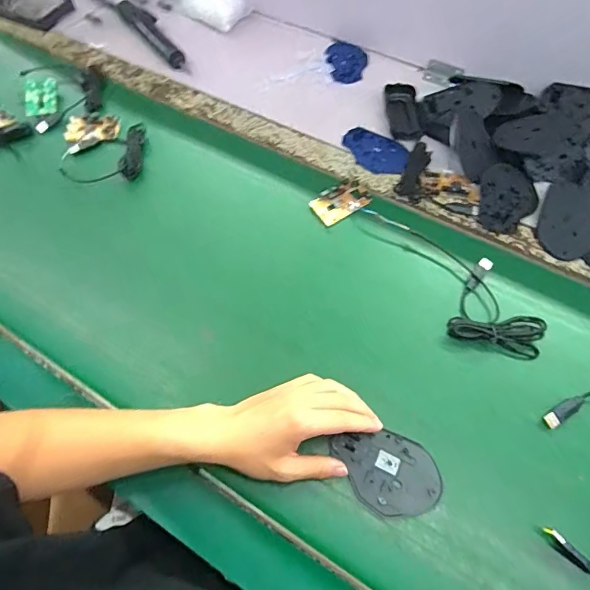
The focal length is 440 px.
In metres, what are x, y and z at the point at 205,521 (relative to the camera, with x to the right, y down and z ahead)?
(-0.085, 0.214, 0.437)

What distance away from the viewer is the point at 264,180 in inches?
24.87

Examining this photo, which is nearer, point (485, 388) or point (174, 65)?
point (485, 388)

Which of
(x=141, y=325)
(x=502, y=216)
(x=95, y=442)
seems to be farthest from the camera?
(x=141, y=325)

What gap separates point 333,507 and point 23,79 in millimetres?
823

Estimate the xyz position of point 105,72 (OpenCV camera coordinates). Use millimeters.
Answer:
(-336, -396, 745)

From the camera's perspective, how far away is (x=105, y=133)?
0.666m

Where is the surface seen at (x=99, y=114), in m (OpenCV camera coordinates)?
(-0.314, -0.289, 0.678)

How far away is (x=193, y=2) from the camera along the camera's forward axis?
31.16 inches

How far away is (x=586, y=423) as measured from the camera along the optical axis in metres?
0.465

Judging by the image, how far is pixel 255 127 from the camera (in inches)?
26.35

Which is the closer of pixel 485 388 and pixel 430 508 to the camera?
pixel 430 508

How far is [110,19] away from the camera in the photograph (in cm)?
81.8

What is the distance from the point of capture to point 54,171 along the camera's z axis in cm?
66.3

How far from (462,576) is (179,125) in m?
0.670

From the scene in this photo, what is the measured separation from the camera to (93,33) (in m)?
0.805

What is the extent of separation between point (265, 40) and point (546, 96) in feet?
1.576

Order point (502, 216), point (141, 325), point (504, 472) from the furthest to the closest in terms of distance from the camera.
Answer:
point (141, 325)
point (502, 216)
point (504, 472)

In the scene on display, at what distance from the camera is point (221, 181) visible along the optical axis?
2.145ft

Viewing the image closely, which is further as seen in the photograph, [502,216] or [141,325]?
[141,325]

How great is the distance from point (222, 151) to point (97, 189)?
0.207 m

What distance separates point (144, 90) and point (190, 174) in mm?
197

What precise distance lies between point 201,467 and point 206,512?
4.0 centimetres
